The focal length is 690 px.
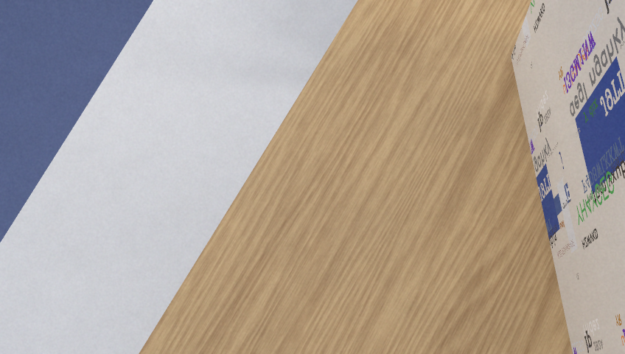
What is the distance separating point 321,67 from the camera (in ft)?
1.187

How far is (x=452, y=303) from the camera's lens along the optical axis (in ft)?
1.036

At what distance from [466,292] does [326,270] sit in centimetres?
6.6

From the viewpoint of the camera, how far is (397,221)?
1.086ft

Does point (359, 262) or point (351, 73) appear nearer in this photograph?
point (359, 262)

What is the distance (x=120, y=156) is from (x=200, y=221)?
10.1 cm

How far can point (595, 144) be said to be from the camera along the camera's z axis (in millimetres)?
247

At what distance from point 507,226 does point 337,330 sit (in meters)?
0.094

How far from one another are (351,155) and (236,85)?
328 millimetres

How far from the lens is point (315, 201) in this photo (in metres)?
0.338

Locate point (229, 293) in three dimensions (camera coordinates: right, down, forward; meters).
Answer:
(-0.039, 0.055, 0.327)

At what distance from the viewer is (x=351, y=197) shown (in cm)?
33.7

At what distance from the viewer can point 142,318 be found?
0.585 m

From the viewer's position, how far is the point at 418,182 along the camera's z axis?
33.6cm

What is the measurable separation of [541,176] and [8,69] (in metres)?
1.509

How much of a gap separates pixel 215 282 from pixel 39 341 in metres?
0.330

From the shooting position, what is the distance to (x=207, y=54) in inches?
26.14

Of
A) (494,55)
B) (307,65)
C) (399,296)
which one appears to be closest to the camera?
(399,296)

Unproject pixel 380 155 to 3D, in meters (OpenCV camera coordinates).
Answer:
(0.034, -0.010, 0.343)

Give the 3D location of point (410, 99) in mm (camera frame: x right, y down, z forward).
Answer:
(50, -40, 351)

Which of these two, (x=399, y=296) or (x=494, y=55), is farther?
(x=494, y=55)

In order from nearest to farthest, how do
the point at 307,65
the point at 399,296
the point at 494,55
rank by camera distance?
the point at 399,296 → the point at 494,55 → the point at 307,65

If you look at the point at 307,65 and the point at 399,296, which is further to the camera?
the point at 307,65
